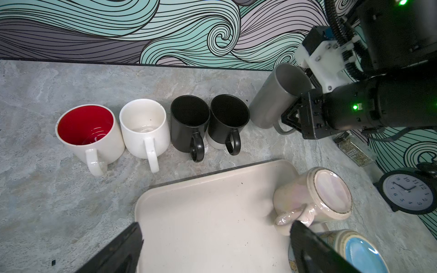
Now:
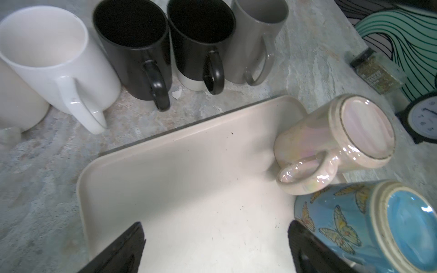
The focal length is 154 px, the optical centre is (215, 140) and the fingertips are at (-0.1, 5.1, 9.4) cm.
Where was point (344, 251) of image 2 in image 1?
out of view
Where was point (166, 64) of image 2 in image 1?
[204, 133]
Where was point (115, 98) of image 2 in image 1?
[165, 149]
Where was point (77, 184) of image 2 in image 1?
[135, 207]
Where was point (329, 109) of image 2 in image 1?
[307, 175]
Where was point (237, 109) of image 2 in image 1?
[246, 166]
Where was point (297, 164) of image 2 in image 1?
[289, 213]
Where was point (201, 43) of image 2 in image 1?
[228, 126]
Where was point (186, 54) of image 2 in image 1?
[216, 128]
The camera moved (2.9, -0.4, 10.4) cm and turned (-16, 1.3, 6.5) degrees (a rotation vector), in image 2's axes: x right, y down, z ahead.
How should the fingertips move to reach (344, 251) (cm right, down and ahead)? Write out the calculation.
In image 1: out of view, so can't triangulate
Depth ≈ 17.0 cm
Right of the camera ≈ 14.4 cm
Down from the camera ≈ 11.5 cm
From the fingertips = (right, down, depth) - fingertips = (14.4, 11.5, 17.0) - (-0.1, 5.1, 9.4) = (14.5, 6.4, 7.6) cm
Between the fingers? no
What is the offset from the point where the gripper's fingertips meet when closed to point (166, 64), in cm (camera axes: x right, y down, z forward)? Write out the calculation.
In image 1: (204, 133)
Lens distortion: small
Corrected for the turn = (204, 133) rotated by (16, -1.3, -6.5) degrees = (196, 90)
Parallax in x = 196 - 166 = 30 px
Pixels from centre = 196 - 215 = -19 px
Depth = (focal length × move right - pixels from centre × move ahead) / parallax = (154 × 2.9 - (-19) × 10.4) / 30 = (446.6 - (-197.6)) / 30 = 644.2 / 30 = 21.5 cm
Right of the camera ≈ -6.9 cm
Down from the camera ≈ -10.0 cm
From the fingertips = (right, down, depth) - fingertips = (-6.9, -10.0, 21.5) - (-0.1, 5.1, 9.4) = (-6.8, -15.1, 12.1) cm
Between the fingers? no
